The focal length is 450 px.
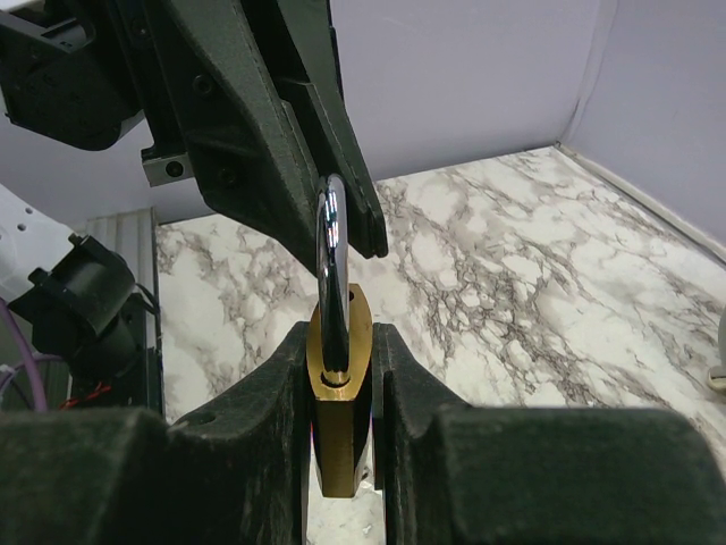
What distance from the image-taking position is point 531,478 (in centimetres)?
3.1

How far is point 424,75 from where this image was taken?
0.69 m

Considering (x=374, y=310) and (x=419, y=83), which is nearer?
(x=374, y=310)

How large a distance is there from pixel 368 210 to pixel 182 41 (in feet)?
0.25

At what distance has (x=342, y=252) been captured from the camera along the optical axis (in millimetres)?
95

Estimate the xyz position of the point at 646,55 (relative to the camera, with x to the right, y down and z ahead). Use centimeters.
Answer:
(42.4, -33.1, 66.5)

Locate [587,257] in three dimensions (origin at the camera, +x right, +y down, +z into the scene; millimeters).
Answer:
(301, -24, 602)

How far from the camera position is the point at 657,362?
1.563ft

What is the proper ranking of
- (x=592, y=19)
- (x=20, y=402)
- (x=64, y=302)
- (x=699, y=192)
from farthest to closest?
(x=592, y=19), (x=699, y=192), (x=20, y=402), (x=64, y=302)

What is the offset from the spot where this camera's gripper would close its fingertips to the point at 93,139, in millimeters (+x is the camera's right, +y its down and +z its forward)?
(-94, -69, 15)

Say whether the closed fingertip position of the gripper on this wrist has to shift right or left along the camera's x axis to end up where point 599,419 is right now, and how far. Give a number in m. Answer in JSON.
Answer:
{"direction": "right", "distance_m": 0.025}

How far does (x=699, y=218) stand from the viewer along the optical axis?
64.7 centimetres

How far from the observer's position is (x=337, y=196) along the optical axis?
3.84 inches

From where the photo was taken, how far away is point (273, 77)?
12.8 cm

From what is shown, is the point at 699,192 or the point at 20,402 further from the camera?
the point at 699,192

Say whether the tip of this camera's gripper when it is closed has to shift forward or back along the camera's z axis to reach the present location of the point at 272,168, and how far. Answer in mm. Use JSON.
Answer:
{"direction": "back", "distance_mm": 36}

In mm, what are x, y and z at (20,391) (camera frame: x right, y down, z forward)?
(-341, 115, 438)

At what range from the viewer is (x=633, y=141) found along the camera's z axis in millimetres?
720

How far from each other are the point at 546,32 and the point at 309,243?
2.516 feet

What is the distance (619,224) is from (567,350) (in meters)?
0.28

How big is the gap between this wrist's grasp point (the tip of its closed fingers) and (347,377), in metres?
0.05

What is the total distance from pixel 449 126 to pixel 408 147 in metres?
0.08

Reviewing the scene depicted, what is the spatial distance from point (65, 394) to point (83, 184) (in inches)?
12.64

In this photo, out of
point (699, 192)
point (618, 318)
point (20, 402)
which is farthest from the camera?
point (699, 192)

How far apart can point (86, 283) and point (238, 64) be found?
34.1 centimetres

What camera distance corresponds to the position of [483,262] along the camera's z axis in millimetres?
593

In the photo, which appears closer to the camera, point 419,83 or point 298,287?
point 298,287
